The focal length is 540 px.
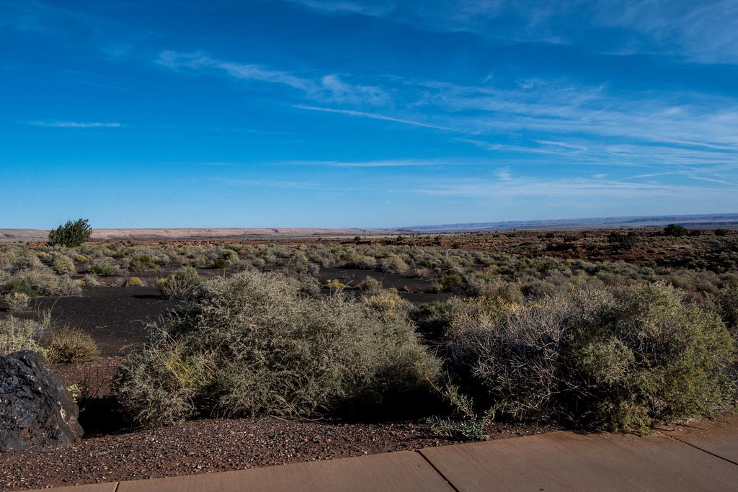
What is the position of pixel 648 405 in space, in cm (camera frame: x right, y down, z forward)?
(274, 157, 532)

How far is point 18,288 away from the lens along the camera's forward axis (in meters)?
16.0

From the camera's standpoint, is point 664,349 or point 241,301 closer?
point 664,349

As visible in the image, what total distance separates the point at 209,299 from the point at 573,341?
455 cm

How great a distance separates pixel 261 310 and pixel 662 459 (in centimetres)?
440

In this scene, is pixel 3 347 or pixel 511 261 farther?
pixel 511 261

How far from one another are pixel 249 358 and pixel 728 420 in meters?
5.15

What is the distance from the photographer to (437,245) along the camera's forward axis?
60531mm

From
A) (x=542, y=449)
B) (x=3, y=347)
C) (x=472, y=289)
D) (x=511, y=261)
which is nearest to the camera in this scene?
(x=542, y=449)

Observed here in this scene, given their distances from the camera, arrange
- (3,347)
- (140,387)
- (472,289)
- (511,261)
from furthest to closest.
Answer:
(511,261) → (472,289) → (3,347) → (140,387)

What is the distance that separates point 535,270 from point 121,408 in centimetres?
2664

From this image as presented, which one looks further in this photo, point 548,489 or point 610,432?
point 610,432

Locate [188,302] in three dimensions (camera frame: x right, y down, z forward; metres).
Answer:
(-4.98, 1.55, 14.91)

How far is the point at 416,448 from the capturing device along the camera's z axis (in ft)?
15.9

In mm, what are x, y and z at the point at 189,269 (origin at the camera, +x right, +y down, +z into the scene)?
(-7685, 1021, 23219)

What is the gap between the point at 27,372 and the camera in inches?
209

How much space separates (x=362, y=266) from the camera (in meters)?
31.0

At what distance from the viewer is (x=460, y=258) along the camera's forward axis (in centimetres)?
3778

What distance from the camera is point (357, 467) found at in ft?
14.5

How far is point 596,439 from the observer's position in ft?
16.5

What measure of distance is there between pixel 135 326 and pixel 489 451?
402 inches

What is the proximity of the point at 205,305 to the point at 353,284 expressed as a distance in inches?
644

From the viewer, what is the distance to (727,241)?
51156mm
